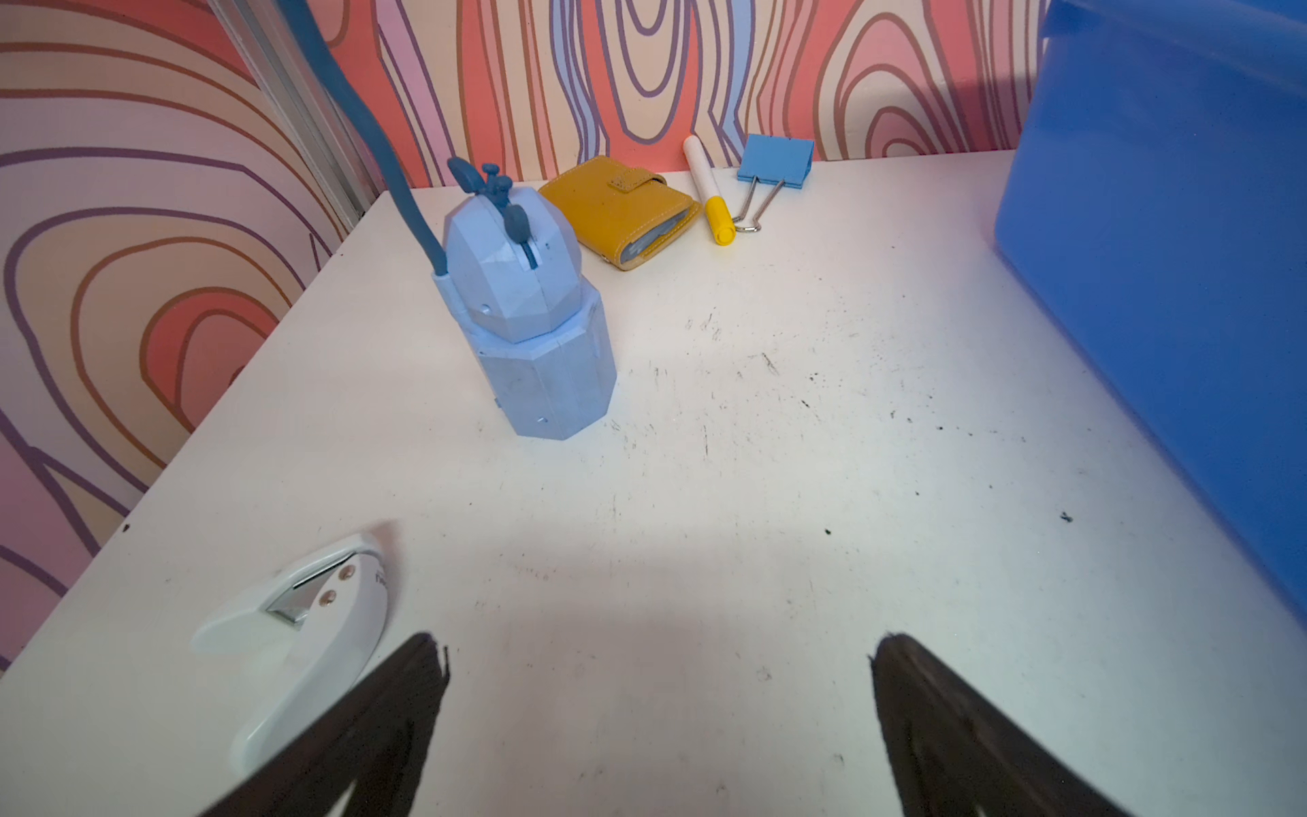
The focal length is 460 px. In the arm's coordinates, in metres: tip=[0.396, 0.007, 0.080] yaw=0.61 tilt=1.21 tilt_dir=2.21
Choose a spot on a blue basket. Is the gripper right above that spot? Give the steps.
Blue basket: at (1150, 228)
Spot straight below the gripper: (673, 727)
Offset right in the image ~ 0.195 m
Offset up in the image ~ 0.141 m
Image right, in the arm's axes = (cos(yaw), sin(yaw)) = (cos(0.61), sin(0.61)) = (0.820, 0.573)
Image up, in the arm's axes = (-sin(yaw), cos(yaw)) = (-0.573, 0.820)
Move = offset right * image right + offset up * image up = 0.195 * (0.820, 0.573) + 0.141 * (-0.573, 0.820) = (0.079, 0.227) m
Goal = tip + move = (0.396, 0.007) + (0.079, 0.227) = (0.475, 0.234) m
Length of the move = sqrt(0.079**2 + 0.227**2) = 0.240 m
Lined up (within 0.02 m)? 0.240 >= 0.02, so no
